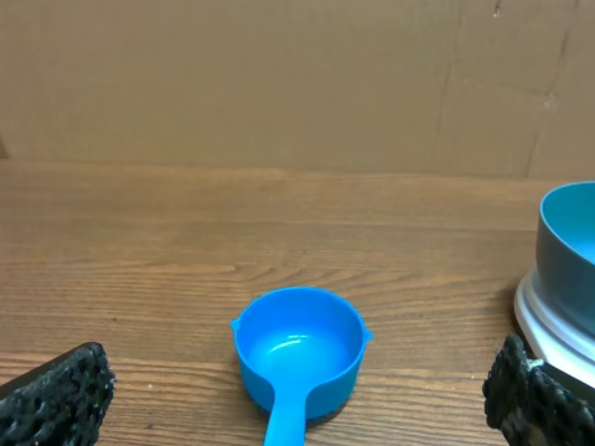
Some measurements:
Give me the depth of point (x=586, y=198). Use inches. It's roughly 13.2 in from the lens.
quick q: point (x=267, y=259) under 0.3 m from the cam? Nope
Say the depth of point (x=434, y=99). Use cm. It's roughly 55.6 cm from the lens.
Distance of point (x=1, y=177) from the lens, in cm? Around 58.3 cm.
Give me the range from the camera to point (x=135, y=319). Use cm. About 33.9 cm.
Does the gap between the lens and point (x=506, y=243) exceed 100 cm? Nope
